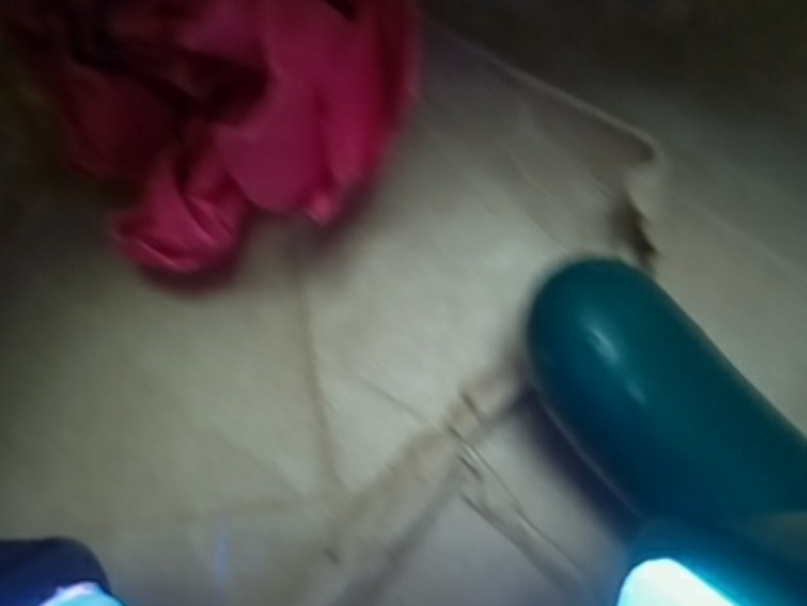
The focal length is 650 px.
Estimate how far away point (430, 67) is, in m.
0.109
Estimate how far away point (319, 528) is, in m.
0.099
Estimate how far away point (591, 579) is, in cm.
9.4
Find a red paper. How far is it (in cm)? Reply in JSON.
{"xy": [225, 59], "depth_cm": 7.6}
